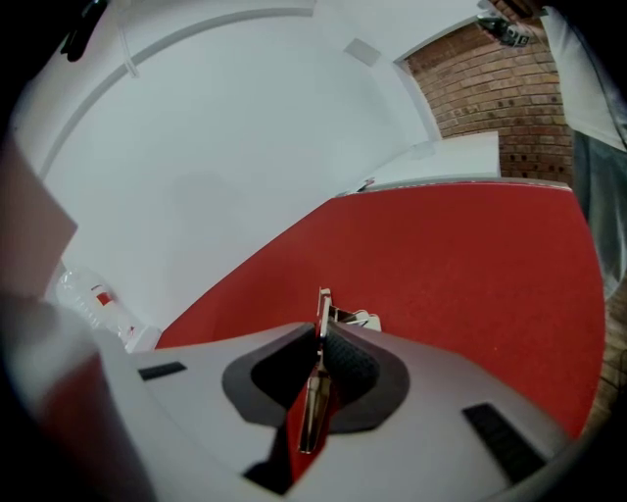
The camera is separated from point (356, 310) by 17.5 cm.
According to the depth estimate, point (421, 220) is 23.9 cm from the camera.
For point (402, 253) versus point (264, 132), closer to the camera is point (402, 253).
